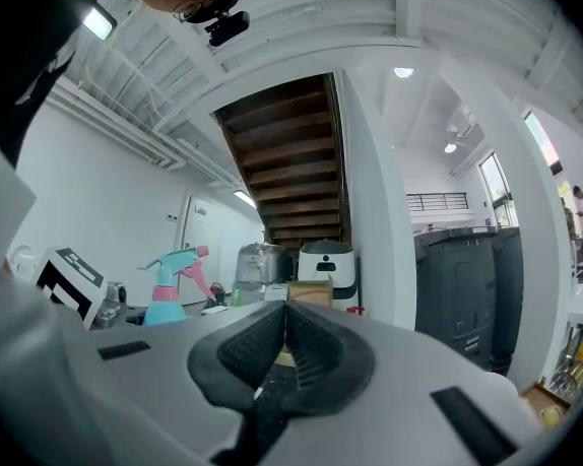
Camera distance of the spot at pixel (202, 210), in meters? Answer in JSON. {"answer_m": 2.694}
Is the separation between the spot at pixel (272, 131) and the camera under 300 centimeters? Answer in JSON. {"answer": true}
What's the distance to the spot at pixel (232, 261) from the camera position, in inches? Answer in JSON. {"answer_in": 135.0}
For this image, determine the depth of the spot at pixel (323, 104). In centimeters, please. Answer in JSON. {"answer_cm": 122.8}
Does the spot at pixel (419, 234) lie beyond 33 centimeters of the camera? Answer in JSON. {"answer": true}
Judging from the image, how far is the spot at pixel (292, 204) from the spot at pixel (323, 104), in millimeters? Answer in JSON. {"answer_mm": 1343}
